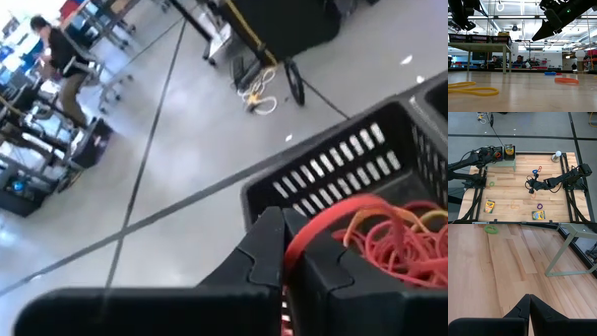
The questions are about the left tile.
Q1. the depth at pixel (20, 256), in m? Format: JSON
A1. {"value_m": 3.857}

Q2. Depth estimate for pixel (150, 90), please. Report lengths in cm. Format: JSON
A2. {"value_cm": 412.1}

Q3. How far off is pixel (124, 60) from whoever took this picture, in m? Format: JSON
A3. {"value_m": 5.467}

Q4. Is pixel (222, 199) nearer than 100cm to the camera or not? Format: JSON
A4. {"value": false}

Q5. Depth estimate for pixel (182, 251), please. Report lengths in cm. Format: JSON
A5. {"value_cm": 196.4}

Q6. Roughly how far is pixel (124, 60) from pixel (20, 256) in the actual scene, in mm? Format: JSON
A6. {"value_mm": 3242}

